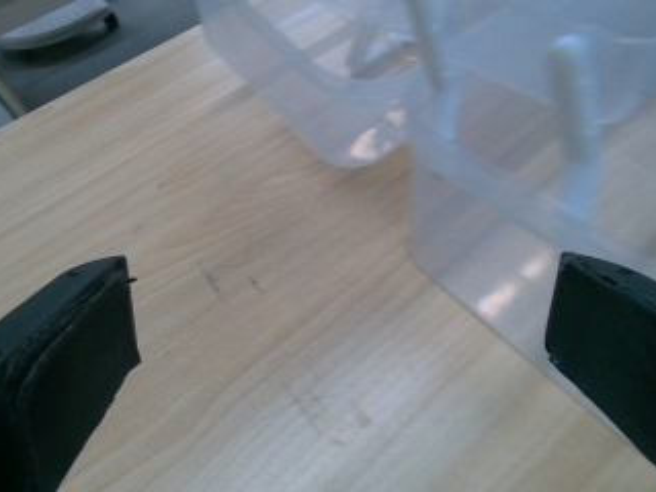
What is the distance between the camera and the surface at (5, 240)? 30.1 centimeters
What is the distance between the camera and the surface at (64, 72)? 154.8 centimeters
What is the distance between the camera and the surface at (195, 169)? 32.9 centimeters
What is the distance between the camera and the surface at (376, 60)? 37.2 centimeters
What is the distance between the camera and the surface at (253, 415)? 22.2 centimeters
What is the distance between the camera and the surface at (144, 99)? 38.7 centimeters
